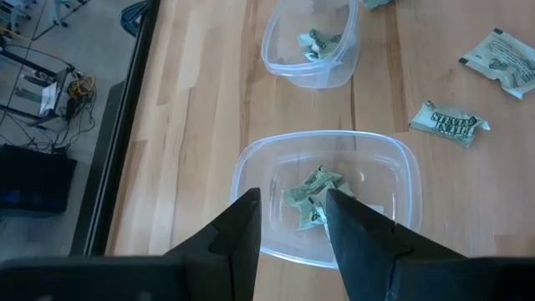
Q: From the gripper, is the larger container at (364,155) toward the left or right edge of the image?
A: right
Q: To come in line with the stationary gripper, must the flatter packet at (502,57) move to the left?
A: yes
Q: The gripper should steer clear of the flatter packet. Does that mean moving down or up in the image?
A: down
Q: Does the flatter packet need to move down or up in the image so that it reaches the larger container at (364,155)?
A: down
